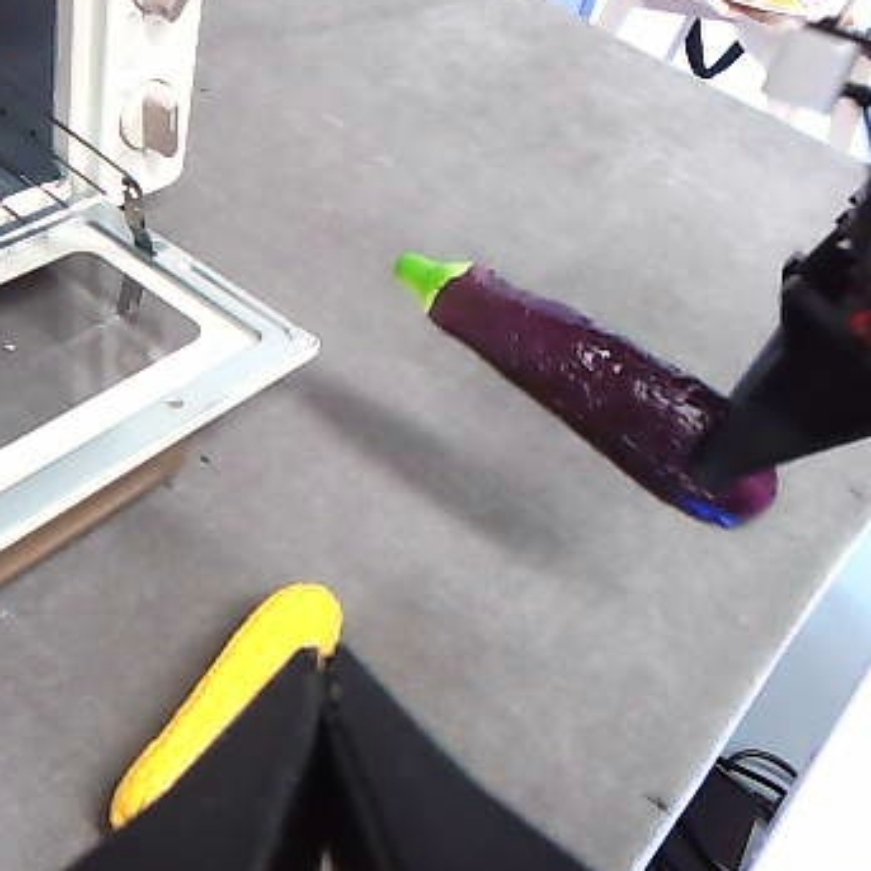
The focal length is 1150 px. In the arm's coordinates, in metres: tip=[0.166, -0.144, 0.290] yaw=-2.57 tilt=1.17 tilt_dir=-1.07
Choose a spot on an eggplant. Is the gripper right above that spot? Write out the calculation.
Eggplant: pixel (587, 379)
Going straight down, the gripper lands: below the image
Offset right in the image ≈ 0.128 m
Offset up in the image ≈ 0.266 m
Image right, in the arm's axes = (cos(yaw), sin(yaw)) = (cos(-2.57), sin(-2.57)) = (-0.841, -0.541)
Image up, in the arm's axes = (-sin(yaw), cos(yaw)) = (0.541, -0.841)
Move = offset right × image right + offset up × image up = 0.128 × (-0.841, -0.541) + 0.266 × (0.541, -0.841) = (0.036, -0.293) m
Target = tip + move = (0.166, -0.144) + (0.036, -0.293) = (0.202, -0.437) m
Length of the move = √(0.036² + (-0.293)²) = 0.295 m
Lined up (within 0.02 m)? 0.295 ≥ 0.02, so no
